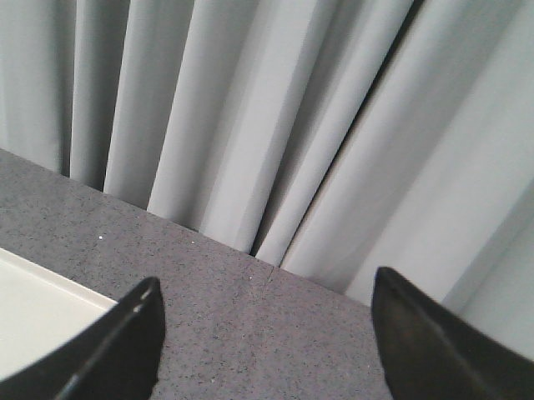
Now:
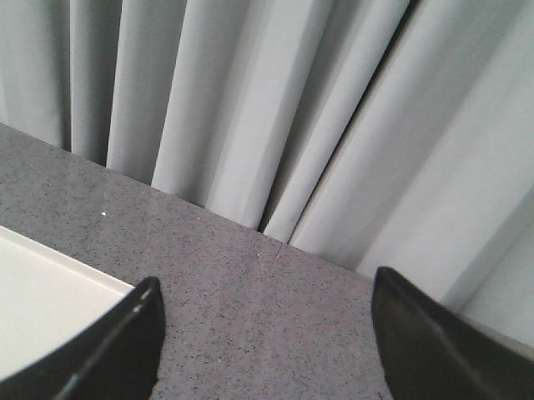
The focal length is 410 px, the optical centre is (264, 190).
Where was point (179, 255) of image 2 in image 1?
[174, 278]
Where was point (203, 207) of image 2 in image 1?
[196, 231]
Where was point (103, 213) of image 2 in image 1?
[100, 237]
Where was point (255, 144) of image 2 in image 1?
[248, 171]
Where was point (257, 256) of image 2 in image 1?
[249, 279]
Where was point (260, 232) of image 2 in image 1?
[252, 255]
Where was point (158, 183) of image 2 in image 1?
[153, 208]
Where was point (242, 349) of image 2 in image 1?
[234, 370]
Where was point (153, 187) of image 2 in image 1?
[148, 211]
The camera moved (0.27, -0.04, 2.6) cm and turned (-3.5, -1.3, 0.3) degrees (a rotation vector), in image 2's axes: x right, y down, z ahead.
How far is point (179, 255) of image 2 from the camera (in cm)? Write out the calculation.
Match in image 1: (174, 278)
Lens distortion: small
Without the rotation = (174, 278) rotated by (3.5, 1.3, -0.3) degrees = (185, 252)
Shift in x = 185 - 179 = 6 px, too small to triangulate
Estimated depth ≈ 54.7 cm
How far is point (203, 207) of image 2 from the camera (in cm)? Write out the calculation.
Match in image 1: (196, 231)
Lens distortion: small
Without the rotation = (196, 231) rotated by (3.5, 1.3, -0.3) degrees = (206, 206)
Shift in x = 206 - 203 = 3 px, too small to triangulate
Estimated depth ≈ 68.3 cm
